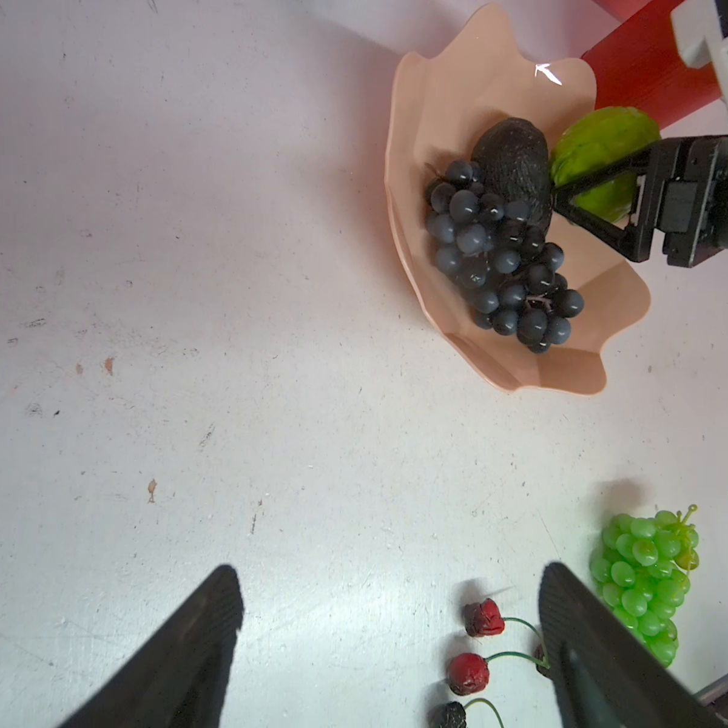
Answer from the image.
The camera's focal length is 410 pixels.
In a horizontally flipped print of this photo, which half, right or left, should you tell a friend to check for the dark avocado?
Answer:
Left.
Bucketing x into two bins where bin 0 is the left half, which does the lime-green round fruit near x=611, y=132 fall in, column 0 or column 1?
Answer:
Column 1.
If you stood beside the camera facing the same way as the lens, which side is the lime-green round fruit near x=611, y=132 on, left or right?
Answer:
Right.
